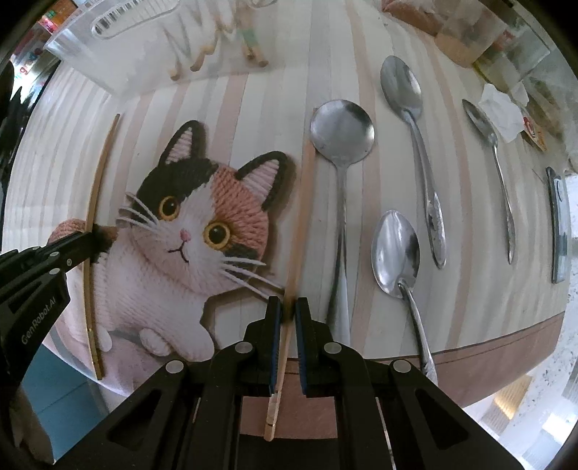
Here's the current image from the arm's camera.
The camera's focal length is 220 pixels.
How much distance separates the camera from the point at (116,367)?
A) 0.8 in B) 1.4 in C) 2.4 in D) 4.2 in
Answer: D) 4.2 in
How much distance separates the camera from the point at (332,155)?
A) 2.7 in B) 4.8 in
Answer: B) 4.8 in
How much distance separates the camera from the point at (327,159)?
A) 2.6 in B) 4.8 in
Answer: B) 4.8 in
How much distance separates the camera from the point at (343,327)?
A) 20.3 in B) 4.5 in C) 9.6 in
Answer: B) 4.5 in
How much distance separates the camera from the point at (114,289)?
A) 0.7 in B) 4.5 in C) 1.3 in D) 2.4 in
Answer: B) 4.5 in
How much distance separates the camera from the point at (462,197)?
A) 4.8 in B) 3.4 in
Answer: A) 4.8 in
